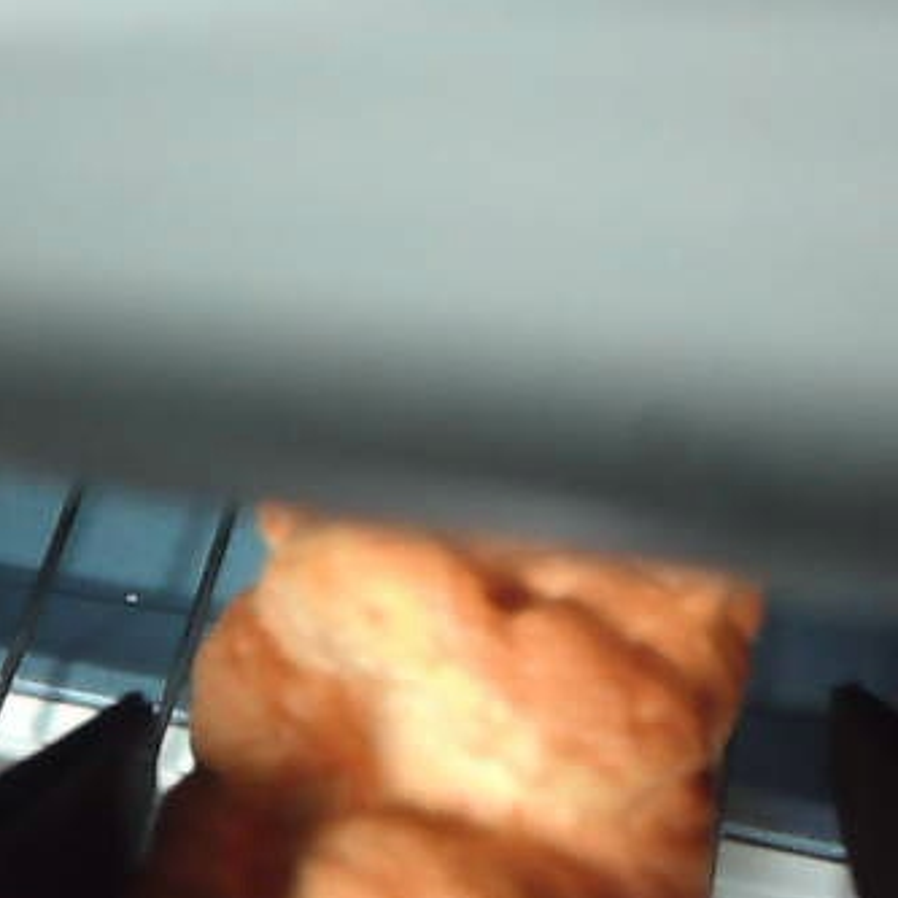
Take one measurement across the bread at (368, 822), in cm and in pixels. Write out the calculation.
Physical size ≈ 4.3 cm
Edges: (173, 791), (708, 878)
Size in the image = √((708 - 173)² + (878 - 791)²) = 542 px
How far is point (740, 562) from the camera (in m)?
0.106
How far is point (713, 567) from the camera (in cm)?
10.3
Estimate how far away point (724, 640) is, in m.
0.096
